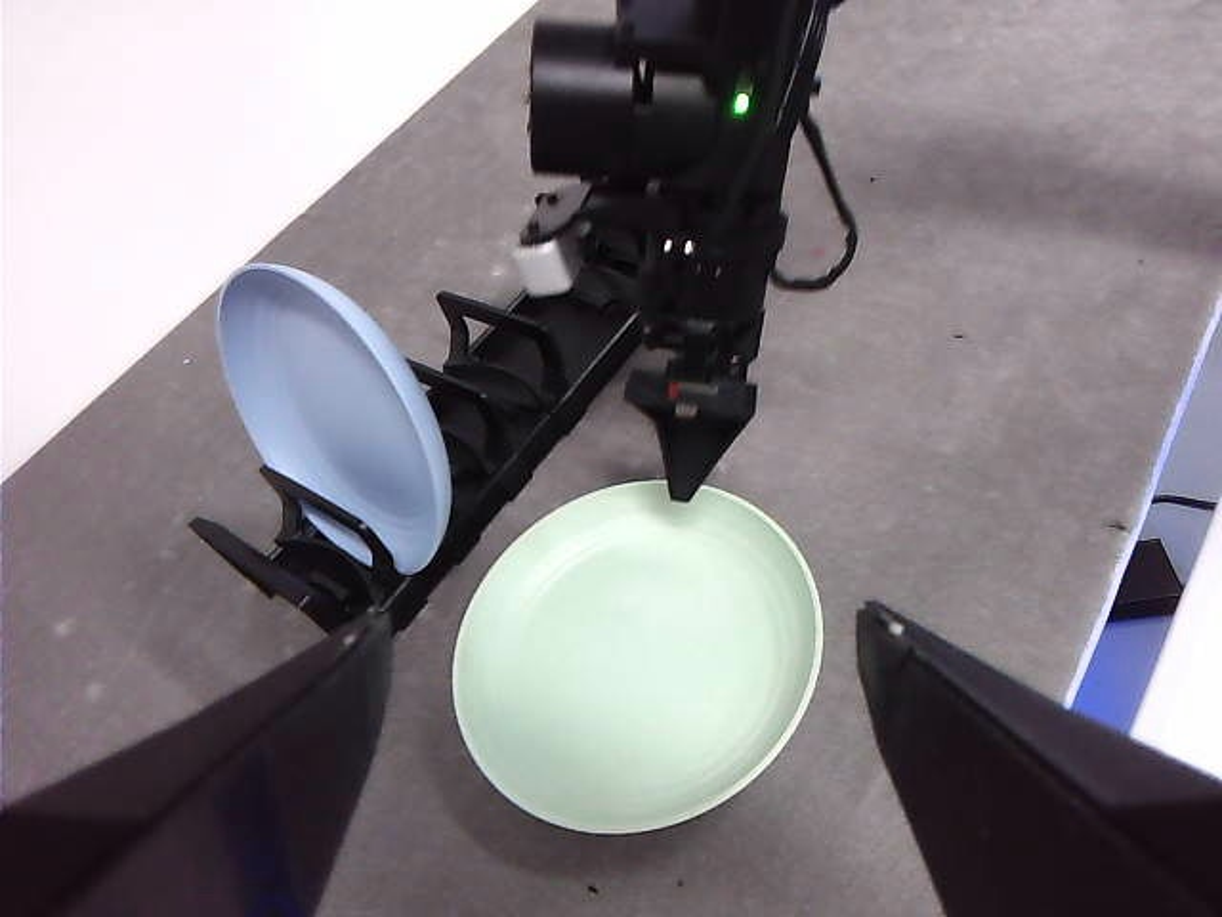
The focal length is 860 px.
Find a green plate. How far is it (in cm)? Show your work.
Location: (640, 660)
Opposite edges: (453, 658), (820, 658)
Size in the image = 820 - 453 = 367 px
Real size ≈ 19.9 cm
Distance = focal length * real size / size in the image = 860 * 19.9 / 367 = 46.6 cm
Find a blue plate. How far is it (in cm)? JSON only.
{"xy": [327, 409], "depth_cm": 54.6}
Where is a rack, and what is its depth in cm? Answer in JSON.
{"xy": [518, 373], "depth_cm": 62.4}
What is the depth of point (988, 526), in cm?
47.0
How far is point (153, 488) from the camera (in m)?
0.675
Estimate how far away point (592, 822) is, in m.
0.403
